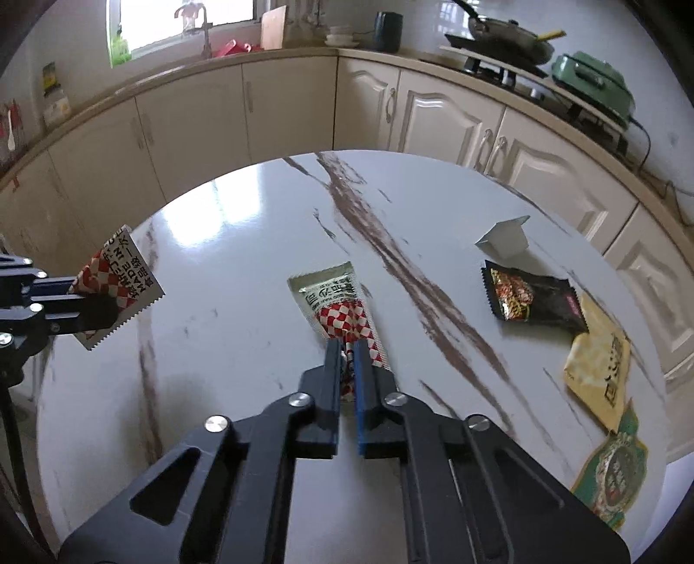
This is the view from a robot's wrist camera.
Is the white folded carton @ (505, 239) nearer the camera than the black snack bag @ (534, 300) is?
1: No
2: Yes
1
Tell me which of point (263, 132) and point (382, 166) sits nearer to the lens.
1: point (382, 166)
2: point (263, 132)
1
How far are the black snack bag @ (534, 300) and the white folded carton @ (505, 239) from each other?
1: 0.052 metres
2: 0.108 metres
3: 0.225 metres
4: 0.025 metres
1
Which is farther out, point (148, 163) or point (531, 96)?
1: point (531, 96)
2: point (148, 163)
2
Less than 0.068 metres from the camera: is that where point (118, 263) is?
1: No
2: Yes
1
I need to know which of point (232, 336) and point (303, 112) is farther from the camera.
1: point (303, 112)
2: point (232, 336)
1
